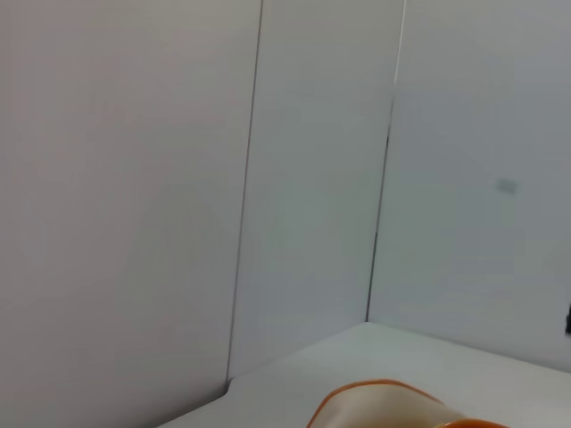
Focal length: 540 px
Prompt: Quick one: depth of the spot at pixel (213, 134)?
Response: 56.7 cm.

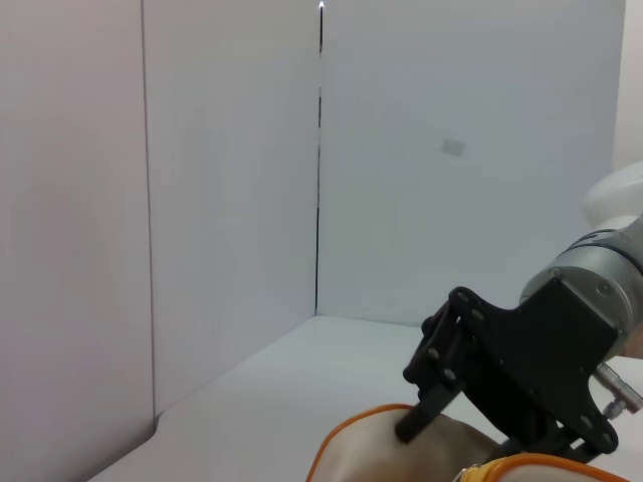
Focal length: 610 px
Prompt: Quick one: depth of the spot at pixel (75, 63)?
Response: 47.8 cm.

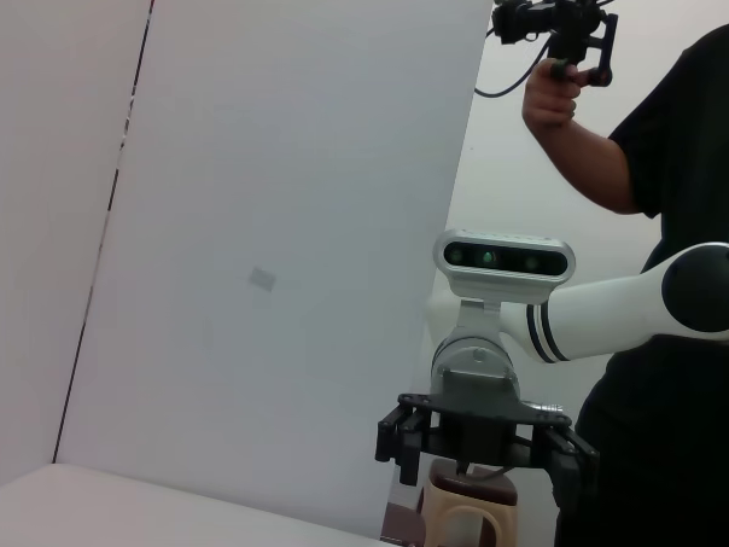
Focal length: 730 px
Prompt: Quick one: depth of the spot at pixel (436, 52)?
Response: 89.1 cm.

